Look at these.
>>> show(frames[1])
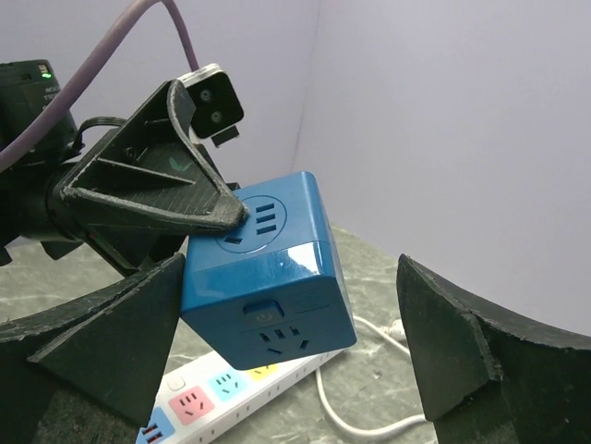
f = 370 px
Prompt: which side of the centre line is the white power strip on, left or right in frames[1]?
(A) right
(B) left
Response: B

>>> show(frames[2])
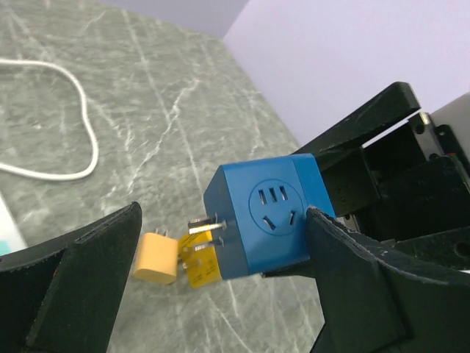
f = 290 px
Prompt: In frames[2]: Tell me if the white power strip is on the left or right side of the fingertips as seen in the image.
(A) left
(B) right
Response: A

